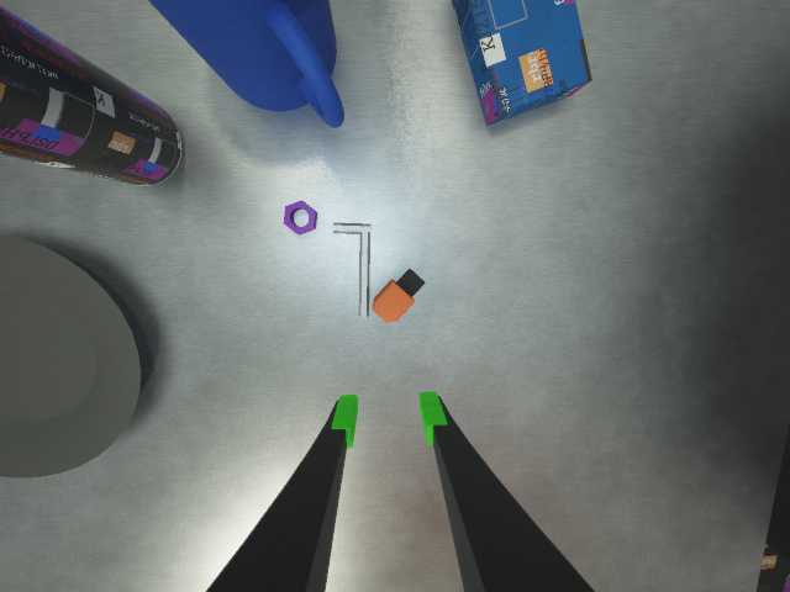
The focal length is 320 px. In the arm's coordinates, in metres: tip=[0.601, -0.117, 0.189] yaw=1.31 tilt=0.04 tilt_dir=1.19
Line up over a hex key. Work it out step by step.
Hex key: pixel (363, 259)
Where the gripper would land: (381, 329)
Offset right in the image ≈ -0.011 m
Offset up in the image ≈ 0.053 m
Image right, in the arm's axes = (cos(yaw), sin(yaw)) = (cos(1.31), sin(1.31)) = (0.258, 0.966)
Image up, in the arm's axes = (-sin(yaw), cos(yaw)) = (-0.966, 0.258)
Move = offset right × image right + offset up × image up = -0.011 × (0.258, 0.966) + 0.053 × (-0.966, 0.258) = (-0.054, 0.003) m
Target = tip + move = (0.601, -0.117) + (-0.054, 0.003) = (0.547, -0.114) m
Length of the move = √((-0.054)² + 0.003²) = 0.054 m
Already lined up (within 0.02 m)? 0.054 ≥ 0.02, so no
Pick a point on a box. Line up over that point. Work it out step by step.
Box: pixel (522, 53)
Where the gripper would land: (381, 329)
Offset right in the image ≈ 0.089 m
Offset up in the image ≈ 0.172 m
Image right, in the arm's axes = (cos(yaw), sin(yaw)) = (cos(1.31), sin(1.31)) = (0.258, 0.966)
Image up, in the arm's axes = (-sin(yaw), cos(yaw)) = (-0.966, 0.258)
Move = offset right × image right + offset up × image up = 0.089 × (0.258, 0.966) + 0.172 × (-0.966, 0.258) = (-0.143, 0.130) m
Target = tip + move = (0.601, -0.117) + (-0.143, 0.130) = (0.458, 0.013) m
Length of the move = √((-0.143)² + 0.130²) = 0.193 m
Already lined up (within 0.02 m)? 0.193 ≥ 0.02, so no
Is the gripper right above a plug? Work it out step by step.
Plug: pixel (396, 296)
Where the gripper would land: (381, 329)
Offset right in the image ≈ 0.010 m
Offset up in the image ≈ 0.028 m
Image right, in the arm's axes = (cos(yaw), sin(yaw)) = (cos(1.31), sin(1.31)) = (0.258, 0.966)
Image up, in the arm's axes = (-sin(yaw), cos(yaw)) = (-0.966, 0.258)
Move = offset right × image right + offset up × image up = 0.010 × (0.258, 0.966) + 0.028 × (-0.966, 0.258) = (-0.024, 0.017) m
Target = tip + move = (0.601, -0.117) + (-0.024, 0.017) = (0.577, -0.100) m
Length of the move = √((-0.024)² + 0.017²) = 0.029 m
Lined up (within 0.02 m)? 0.029 ≥ 0.02, so no
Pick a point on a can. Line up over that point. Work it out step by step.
Can: pixel (78, 112)
Where the gripper would land: (381, 329)
Offset right in the image ≈ -0.123 m
Offset up in the image ≈ 0.121 m
Image right, in the arm's axes = (cos(yaw), sin(yaw)) = (cos(1.31), sin(1.31)) = (0.258, 0.966)
Image up, in the arm's axes = (-sin(yaw), cos(yaw)) = (-0.966, 0.258)
Move = offset right × image right + offset up × image up = -0.123 × (0.258, 0.966) + 0.121 × (-0.966, 0.258) = (-0.149, -0.088) m
Target = tip + move = (0.601, -0.117) + (-0.149, -0.088) = (0.452, -0.205) m
Length of the move = √((-0.149)² + (-0.088)²) = 0.173 m
Already lined up (within 0.02 m)? 0.173 ≥ 0.02, so no
